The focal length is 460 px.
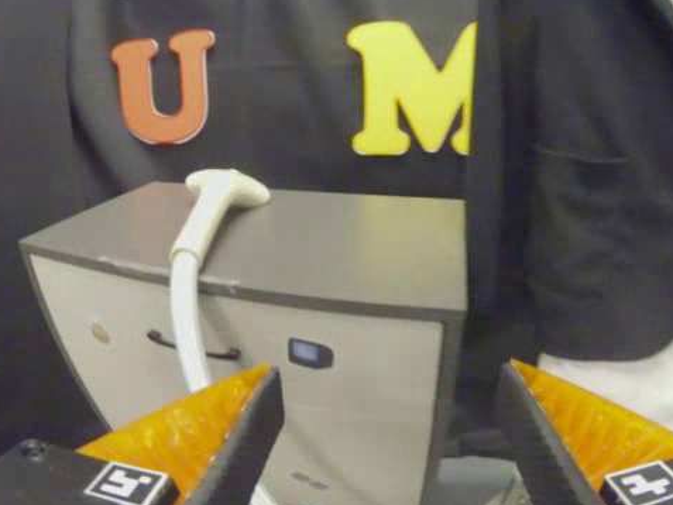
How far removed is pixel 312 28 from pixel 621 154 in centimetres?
66.3

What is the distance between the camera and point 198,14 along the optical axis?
0.81 meters

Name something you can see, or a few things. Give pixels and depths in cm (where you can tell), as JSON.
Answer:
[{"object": "dark jacket", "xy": [644, 116], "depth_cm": 34.1}, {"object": "grey cabinet", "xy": [332, 247], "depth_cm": 48.0}, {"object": "pale hose", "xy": [191, 340]}]

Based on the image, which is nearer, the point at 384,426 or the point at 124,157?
the point at 384,426

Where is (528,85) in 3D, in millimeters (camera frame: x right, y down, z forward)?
(190, -190, 397)

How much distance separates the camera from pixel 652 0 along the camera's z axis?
11.11 inches

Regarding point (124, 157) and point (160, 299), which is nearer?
point (160, 299)

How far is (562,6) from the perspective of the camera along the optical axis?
336mm

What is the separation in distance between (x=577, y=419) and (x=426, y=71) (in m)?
0.82

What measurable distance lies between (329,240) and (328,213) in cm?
10.0

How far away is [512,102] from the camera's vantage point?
1.355 feet

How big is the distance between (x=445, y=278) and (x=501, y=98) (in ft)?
0.72

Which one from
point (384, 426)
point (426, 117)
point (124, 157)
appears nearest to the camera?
point (384, 426)

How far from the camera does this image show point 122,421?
59.3cm

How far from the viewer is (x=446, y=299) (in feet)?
1.20

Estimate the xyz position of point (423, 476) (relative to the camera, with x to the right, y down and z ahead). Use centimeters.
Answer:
(9.7, 33.3, 50.6)

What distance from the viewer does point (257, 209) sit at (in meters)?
0.60

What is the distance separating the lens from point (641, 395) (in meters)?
0.43
